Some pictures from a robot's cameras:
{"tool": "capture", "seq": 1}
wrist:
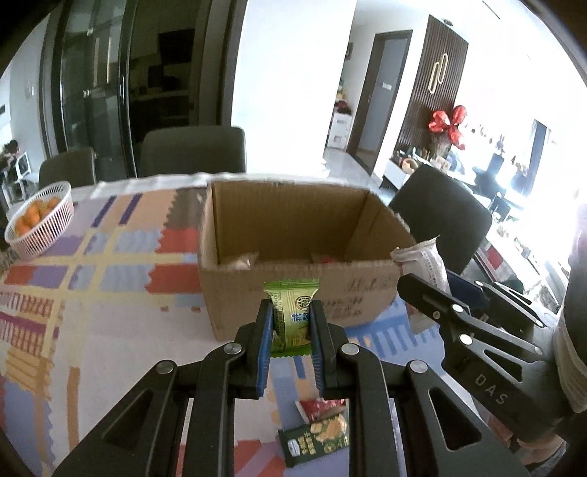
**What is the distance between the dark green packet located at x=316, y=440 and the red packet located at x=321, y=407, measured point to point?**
4.3cm

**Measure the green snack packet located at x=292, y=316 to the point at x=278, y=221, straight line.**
22.6cm

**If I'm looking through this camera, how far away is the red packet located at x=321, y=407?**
21.0cm

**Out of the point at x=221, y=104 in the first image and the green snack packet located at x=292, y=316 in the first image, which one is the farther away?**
the point at x=221, y=104 in the first image

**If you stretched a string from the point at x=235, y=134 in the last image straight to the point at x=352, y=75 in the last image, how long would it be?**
353.4cm

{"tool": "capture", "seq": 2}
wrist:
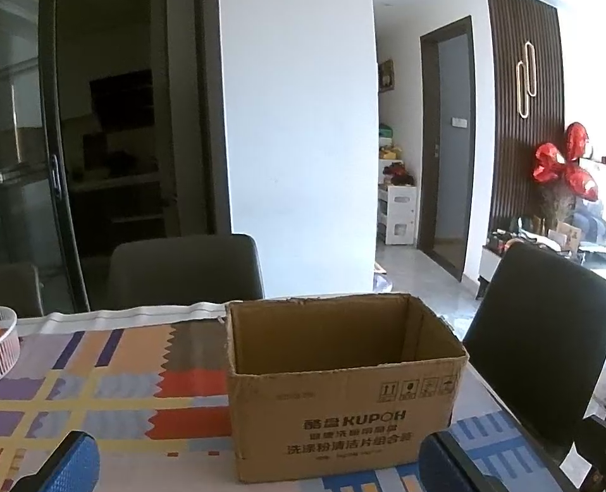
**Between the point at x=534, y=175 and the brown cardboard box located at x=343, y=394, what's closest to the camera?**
the brown cardboard box located at x=343, y=394

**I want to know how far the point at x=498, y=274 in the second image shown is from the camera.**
91.9cm

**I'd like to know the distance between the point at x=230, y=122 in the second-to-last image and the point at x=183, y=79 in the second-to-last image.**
235.4cm

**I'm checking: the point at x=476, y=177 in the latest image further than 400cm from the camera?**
no

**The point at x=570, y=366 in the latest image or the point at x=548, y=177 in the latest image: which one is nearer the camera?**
the point at x=570, y=366 in the latest image

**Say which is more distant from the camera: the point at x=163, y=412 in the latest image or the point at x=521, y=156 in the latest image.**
the point at x=521, y=156 in the latest image

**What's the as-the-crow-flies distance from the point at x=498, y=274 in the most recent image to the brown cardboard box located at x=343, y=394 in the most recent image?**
75.5cm

